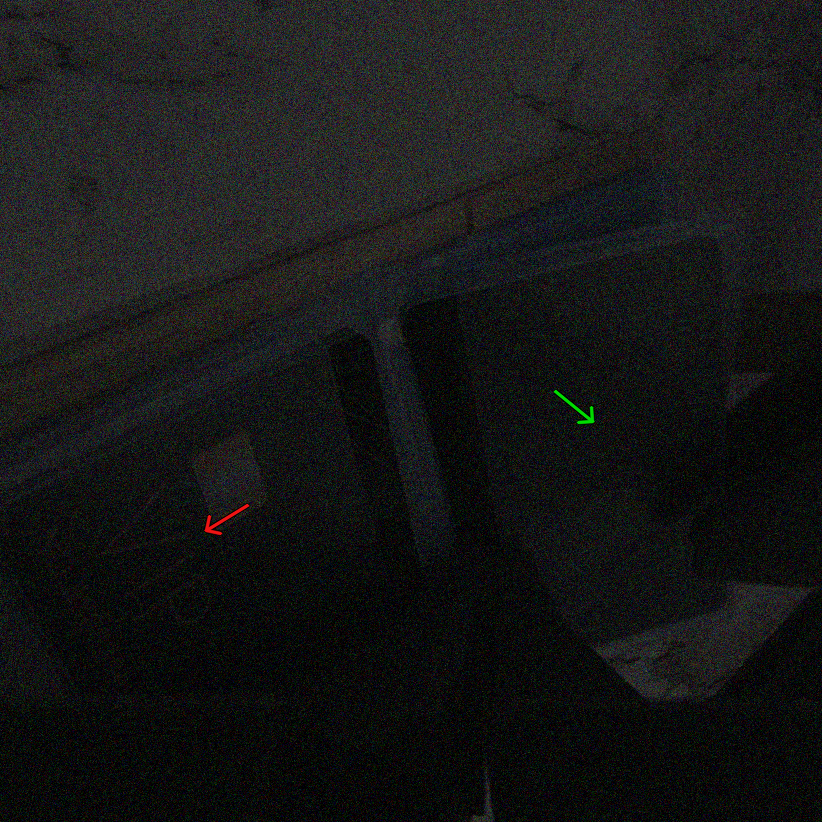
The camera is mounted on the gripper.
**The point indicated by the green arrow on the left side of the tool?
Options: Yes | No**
No

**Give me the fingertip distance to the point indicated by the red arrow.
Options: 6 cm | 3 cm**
6 cm

